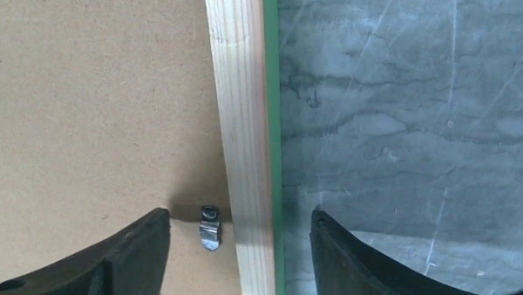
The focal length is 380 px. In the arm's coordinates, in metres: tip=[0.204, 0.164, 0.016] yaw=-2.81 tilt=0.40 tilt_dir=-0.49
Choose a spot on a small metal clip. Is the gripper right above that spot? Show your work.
Small metal clip: pixel (211, 214)
Where the gripper would land: (238, 216)
Gap right in the picture ≈ -0.011 m
Gap up in the picture ≈ -0.001 m
Picture right, in the arm's axes = (cos(yaw), sin(yaw)) = (cos(-2.81), sin(-2.81)) = (-0.946, -0.326)
Picture up, in the arm's axes = (-sin(yaw), cos(yaw)) = (0.326, -0.946)
Move = gap right × picture right + gap up × picture up = -0.011 × (-0.946, -0.326) + (-0.001) × (0.326, -0.946) = (0.010, 0.005) m
Target = tip + move = (0.204, 0.164) + (0.010, 0.005) = (0.214, 0.169) m
Length of the move = √(0.010² + 0.005²) = 0.011 m
Lined up (within 0.02 m)? 0.011 < 0.02, so yes
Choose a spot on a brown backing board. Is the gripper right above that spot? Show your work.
Brown backing board: pixel (49, 131)
Where the gripper would land: (238, 216)
Gap right in the picture ≈ -0.080 m
Gap up in the picture ≈ 0.026 m
Picture right, in the arm's axes = (cos(yaw), sin(yaw)) = (cos(-2.81), sin(-2.81)) = (-0.946, -0.326)
Picture up, in the arm's axes = (-sin(yaw), cos(yaw)) = (0.326, -0.946)
Move = gap right × picture right + gap up × picture up = -0.080 × (-0.946, -0.326) + 0.026 × (0.326, -0.946) = (0.084, 0.001) m
Target = tip + move = (0.204, 0.164) + (0.084, 0.001) = (0.288, 0.165) m
Length of the move = √(0.084² + 0.001²) = 0.084 m
Lined up (within 0.02 m)? 0.084 ≥ 0.02, so no
